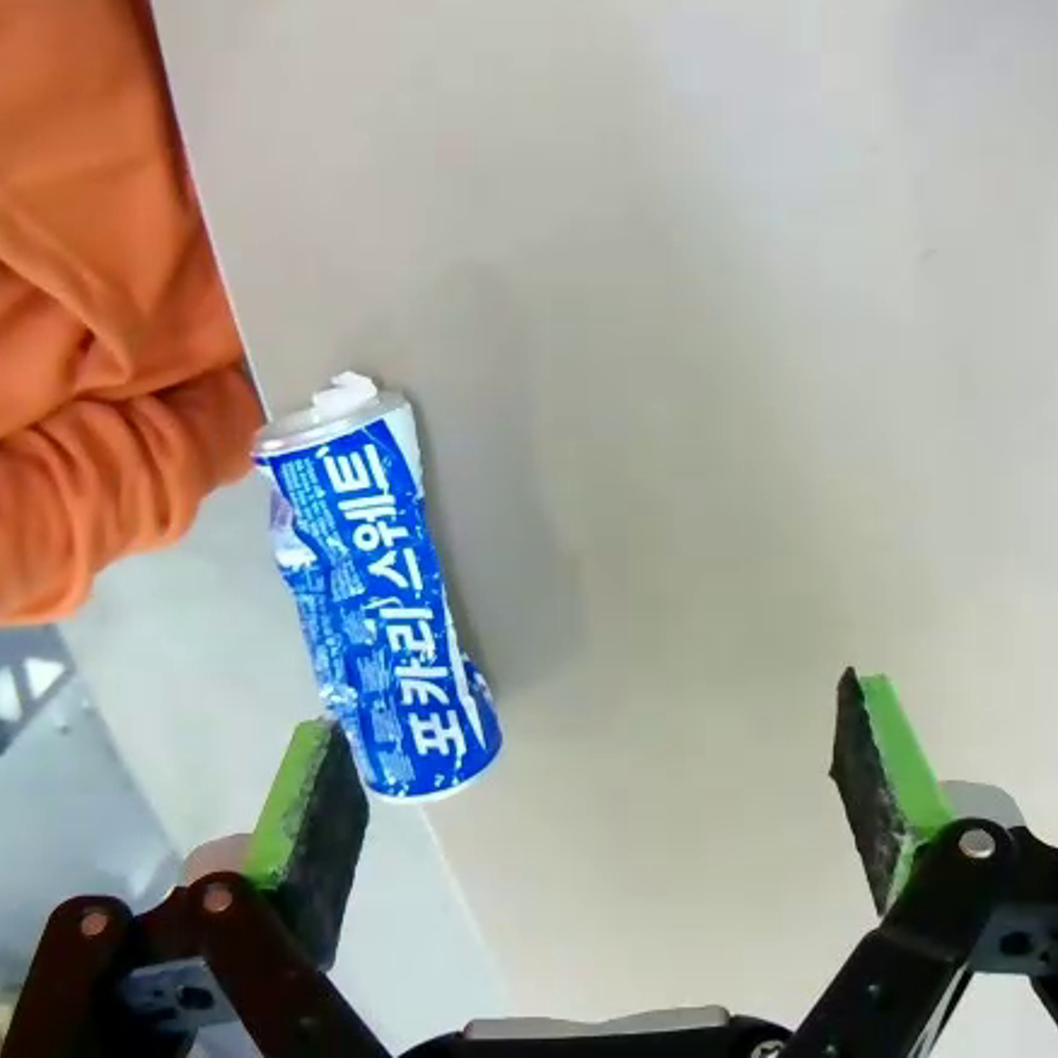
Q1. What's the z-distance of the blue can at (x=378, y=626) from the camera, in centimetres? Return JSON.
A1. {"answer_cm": 25.8}

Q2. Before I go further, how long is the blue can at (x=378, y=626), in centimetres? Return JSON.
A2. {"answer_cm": 13.2}

